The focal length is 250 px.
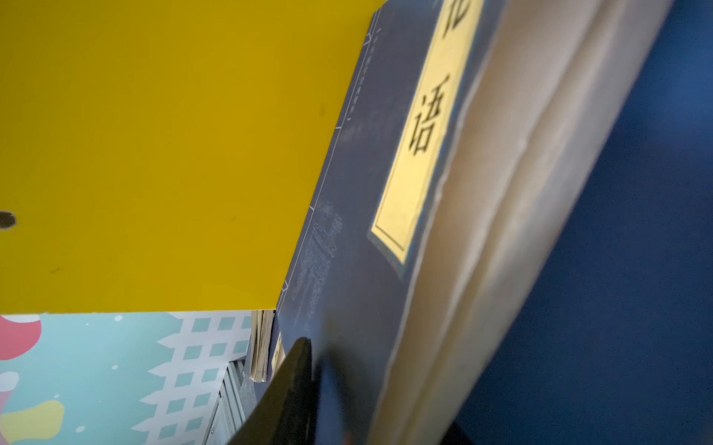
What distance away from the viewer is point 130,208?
0.110m

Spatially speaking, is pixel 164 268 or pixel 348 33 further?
pixel 348 33

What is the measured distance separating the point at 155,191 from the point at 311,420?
0.111 metres

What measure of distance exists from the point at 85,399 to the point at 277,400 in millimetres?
632

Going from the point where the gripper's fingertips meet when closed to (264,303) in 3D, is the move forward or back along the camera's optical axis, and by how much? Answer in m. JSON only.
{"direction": "forward", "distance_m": 0.068}

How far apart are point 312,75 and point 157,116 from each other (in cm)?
7.8

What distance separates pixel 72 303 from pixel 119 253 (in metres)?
0.026

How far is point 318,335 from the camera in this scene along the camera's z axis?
100 mm

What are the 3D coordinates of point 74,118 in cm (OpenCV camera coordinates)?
(-10.4, -3.3, 9.3)

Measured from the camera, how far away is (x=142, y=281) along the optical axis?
0.393 ft

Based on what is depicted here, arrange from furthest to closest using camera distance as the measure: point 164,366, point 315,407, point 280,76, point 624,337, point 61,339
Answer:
point 164,366 → point 61,339 → point 280,76 → point 315,407 → point 624,337

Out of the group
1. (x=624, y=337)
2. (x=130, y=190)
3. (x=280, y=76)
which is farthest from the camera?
(x=280, y=76)

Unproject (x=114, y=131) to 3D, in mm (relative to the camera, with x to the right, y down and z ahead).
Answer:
(-95, -31, 100)

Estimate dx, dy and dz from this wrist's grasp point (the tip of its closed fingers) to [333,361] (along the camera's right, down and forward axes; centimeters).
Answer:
(-0.5, -0.3, -0.9)

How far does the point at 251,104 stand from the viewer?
12.7 centimetres

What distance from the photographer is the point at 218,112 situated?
0.119 metres

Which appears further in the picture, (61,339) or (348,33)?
(61,339)

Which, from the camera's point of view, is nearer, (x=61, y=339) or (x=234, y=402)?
(x=61, y=339)

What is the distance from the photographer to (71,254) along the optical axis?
0.103m

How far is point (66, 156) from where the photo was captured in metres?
0.094

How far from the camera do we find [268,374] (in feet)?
1.309

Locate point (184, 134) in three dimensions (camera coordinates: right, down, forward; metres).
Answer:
(-0.076, -0.034, 0.114)

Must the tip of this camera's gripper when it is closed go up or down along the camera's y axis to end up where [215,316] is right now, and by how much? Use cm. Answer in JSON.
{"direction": "down", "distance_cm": 15.6}

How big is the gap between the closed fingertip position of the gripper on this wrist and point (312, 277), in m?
0.040

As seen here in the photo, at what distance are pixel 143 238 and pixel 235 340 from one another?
560 mm

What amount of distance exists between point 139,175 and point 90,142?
18 mm

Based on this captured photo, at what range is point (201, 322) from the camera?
20.44 inches
